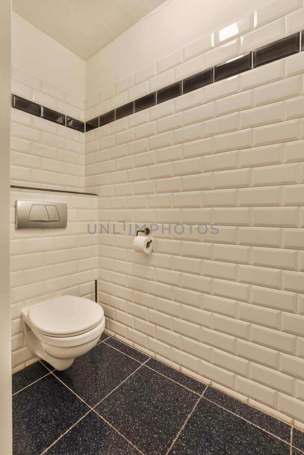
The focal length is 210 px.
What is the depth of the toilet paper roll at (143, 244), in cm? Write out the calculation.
Edges: (132, 244), (152, 244)
Physical size ≈ 14.2 cm
Size in the image = 152 − 132 = 20 px
Distance from the camera = focal length × physical size / size in the image = 210 × 14.2 / 20 = 149.1 cm
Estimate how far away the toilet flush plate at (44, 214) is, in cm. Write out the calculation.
Edges: (15, 214), (67, 214)
Physical size ≈ 38.8 cm
Size in the image = 67 − 15 = 52 px
Distance from the camera = focal length × physical size / size in the image = 210 × 38.8 / 52 = 156.7 cm
